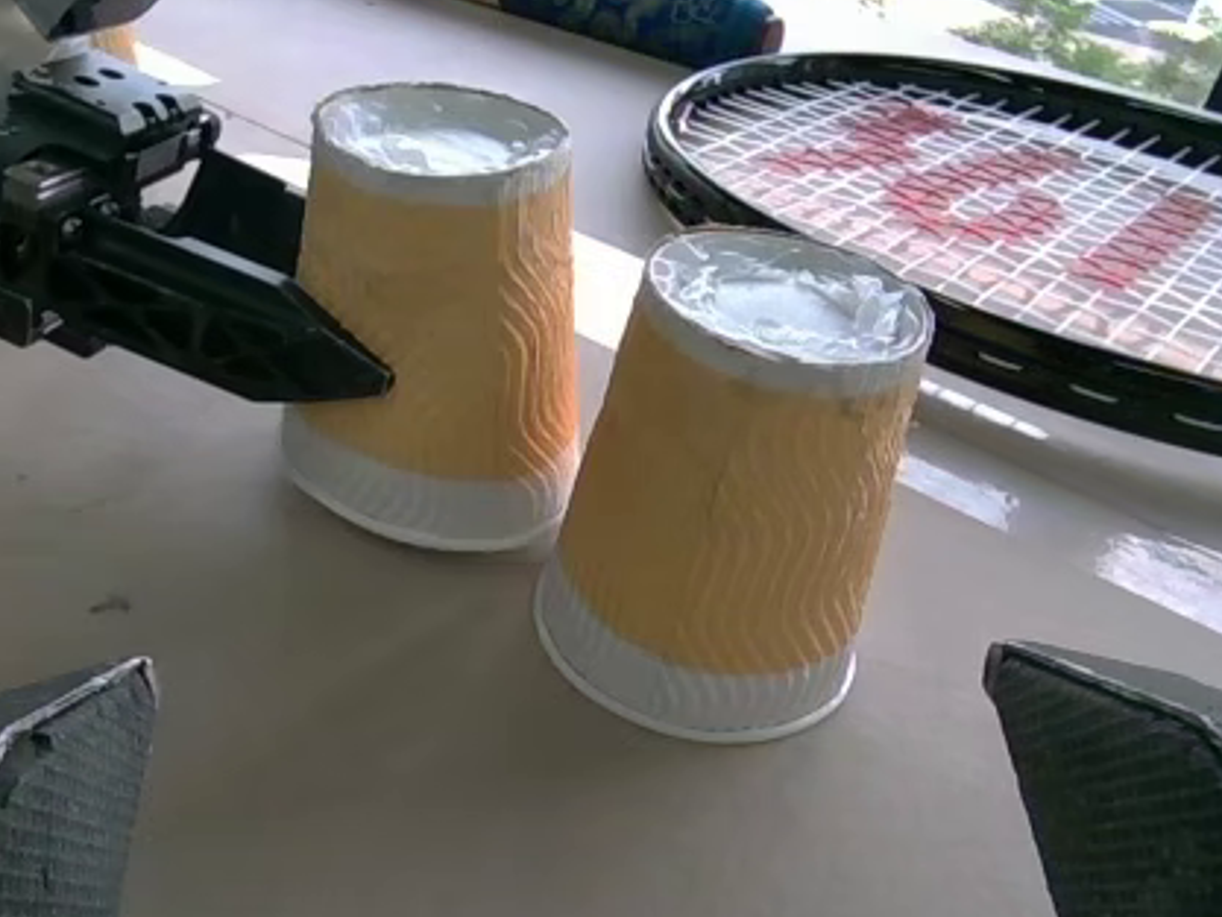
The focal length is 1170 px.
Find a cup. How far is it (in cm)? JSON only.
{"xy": [704, 584], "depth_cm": 21.9}
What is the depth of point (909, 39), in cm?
57.7
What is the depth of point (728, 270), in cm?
22.0
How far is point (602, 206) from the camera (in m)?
0.419
